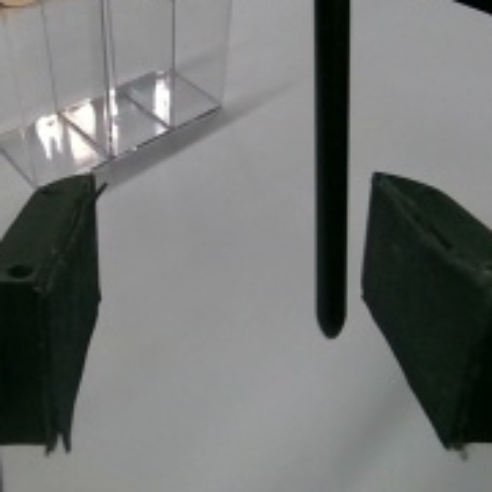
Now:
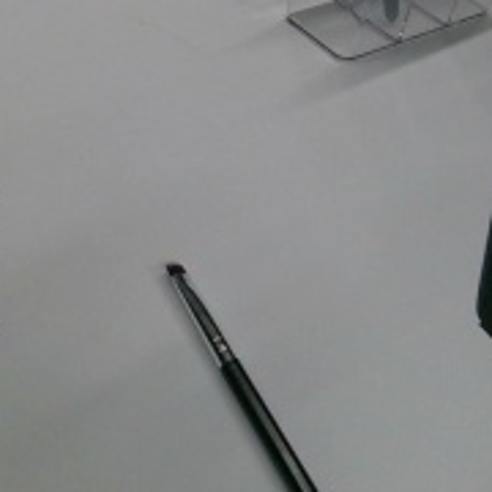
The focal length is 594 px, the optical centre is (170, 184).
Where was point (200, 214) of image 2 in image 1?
out of view
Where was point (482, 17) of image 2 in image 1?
[215, 113]
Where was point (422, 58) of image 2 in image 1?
[138, 174]
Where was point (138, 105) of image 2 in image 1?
out of view
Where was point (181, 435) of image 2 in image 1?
out of view
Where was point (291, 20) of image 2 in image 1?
out of view
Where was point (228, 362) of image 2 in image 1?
out of view
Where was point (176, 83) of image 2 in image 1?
out of view
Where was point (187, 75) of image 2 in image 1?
out of view
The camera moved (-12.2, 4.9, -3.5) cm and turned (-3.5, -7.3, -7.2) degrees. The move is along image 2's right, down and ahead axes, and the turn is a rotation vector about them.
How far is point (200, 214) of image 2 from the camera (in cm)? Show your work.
In image 1: out of view, so can't triangulate
Depth by eye ≈ 25.7 cm
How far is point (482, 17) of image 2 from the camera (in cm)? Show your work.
In image 1: (215, 113)
Lens distortion: small
Without the rotation = (215, 113) rotated by (3.5, 7.3, 7.2) degrees = (304, 85)
Shift in x = 304 - 482 = -178 px
Pixels from centre = 304 - 170 = 134 px
Depth = (focal length * move right - pixels from centre * move ahead) / shift = (594 * (-12.2) - 134 * (-3.5)) / (-178) = (-7246.8 - (-469)) / (-178) = -6777.8 / (-178) = 38.1 cm
